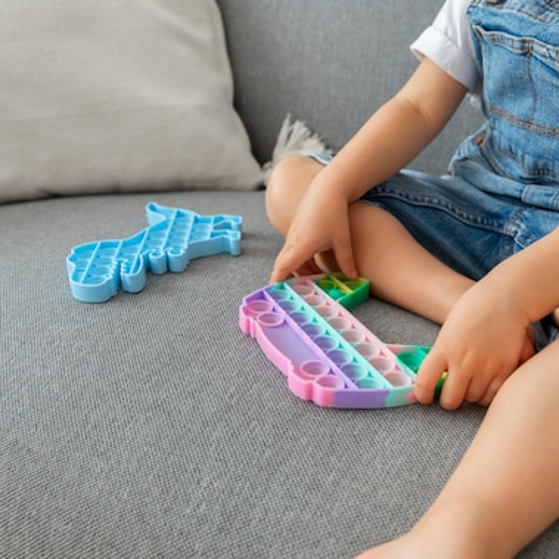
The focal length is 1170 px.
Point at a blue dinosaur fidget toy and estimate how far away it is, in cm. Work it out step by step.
Position in the image: (149, 251)
Opposite edges: (70, 280), (241, 219)
Apparent size = sqrt((241 - 70)^2 + (280 - 219)^2) = 182 px
Physical size: about 14.2 cm
Depth = focal length * physical size / apparent size = 1170 * 14.2 / 182 = 91.3 cm
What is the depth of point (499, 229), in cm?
93.3
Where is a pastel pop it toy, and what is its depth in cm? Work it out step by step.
Position in the image: (329, 344)
Opposite edges: (251, 294), (415, 400)
Apparent size = sqrt((415 - 251)^2 + (400 - 294)^2) = 195 px
Physical size: about 13.3 cm
Depth = focal length * physical size / apparent size = 1170 * 13.3 / 195 = 79.8 cm
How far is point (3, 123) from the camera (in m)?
1.051
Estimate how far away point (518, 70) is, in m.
0.911
